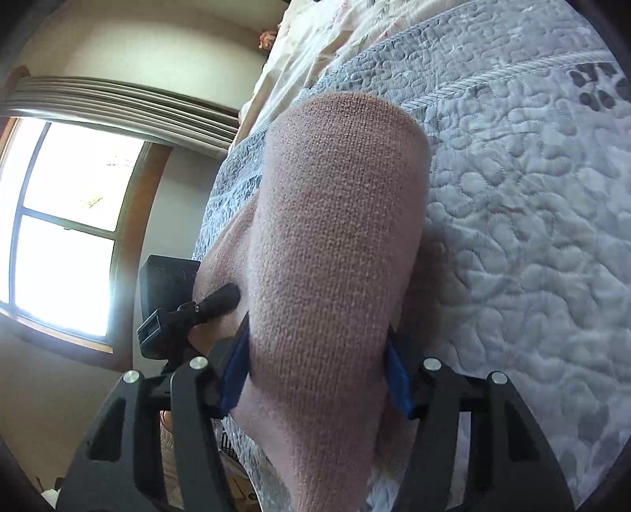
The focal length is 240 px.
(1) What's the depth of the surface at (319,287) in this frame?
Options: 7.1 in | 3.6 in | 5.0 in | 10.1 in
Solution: 3.6 in
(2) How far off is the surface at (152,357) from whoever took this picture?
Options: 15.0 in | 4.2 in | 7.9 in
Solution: 7.9 in
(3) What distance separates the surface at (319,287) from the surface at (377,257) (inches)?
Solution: 1.1 in.
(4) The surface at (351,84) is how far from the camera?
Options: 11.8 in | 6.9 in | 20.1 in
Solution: 11.8 in
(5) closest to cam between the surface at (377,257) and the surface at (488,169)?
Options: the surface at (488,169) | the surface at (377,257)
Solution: the surface at (377,257)
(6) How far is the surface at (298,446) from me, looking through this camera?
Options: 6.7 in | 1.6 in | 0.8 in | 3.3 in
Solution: 3.3 in
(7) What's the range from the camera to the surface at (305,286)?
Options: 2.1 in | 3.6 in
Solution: 3.6 in
